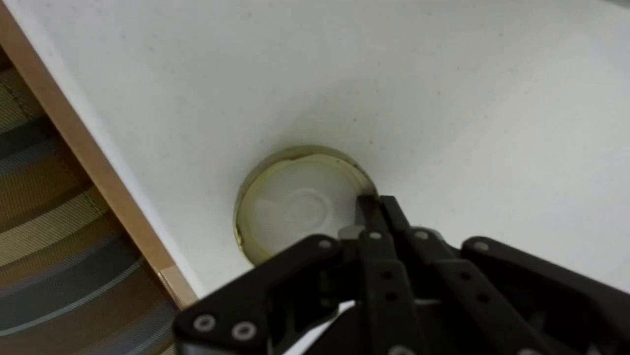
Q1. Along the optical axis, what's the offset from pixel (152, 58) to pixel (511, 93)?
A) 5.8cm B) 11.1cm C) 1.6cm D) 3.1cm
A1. A

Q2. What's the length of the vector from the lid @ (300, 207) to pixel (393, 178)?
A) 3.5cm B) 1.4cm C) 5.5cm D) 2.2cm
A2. C

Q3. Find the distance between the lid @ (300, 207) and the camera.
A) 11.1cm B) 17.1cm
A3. B

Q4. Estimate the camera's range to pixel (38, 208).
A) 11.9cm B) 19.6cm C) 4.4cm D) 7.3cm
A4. B

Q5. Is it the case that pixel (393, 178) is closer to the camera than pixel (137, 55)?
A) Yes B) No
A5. B

